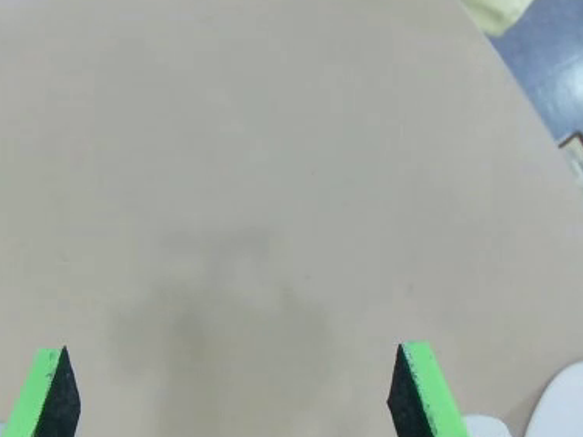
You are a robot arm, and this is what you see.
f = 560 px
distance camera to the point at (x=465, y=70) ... 51 cm
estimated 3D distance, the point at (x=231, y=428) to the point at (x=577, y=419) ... 28 cm
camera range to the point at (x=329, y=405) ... 44 cm
